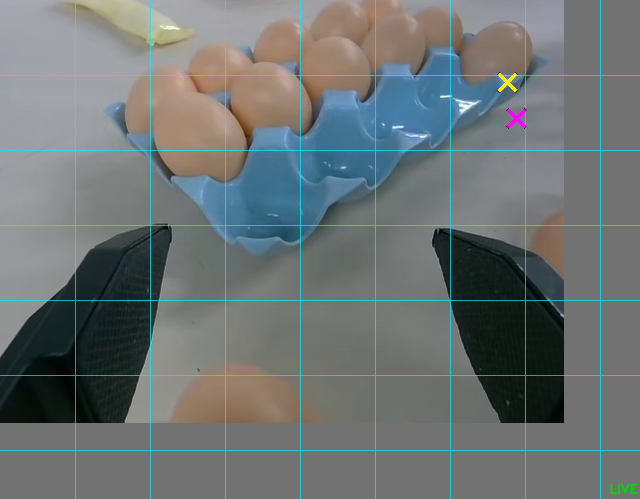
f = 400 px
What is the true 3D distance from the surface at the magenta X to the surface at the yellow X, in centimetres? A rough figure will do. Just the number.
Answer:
3
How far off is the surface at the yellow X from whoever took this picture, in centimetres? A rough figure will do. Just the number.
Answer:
23
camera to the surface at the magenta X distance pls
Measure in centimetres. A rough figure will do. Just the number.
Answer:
25
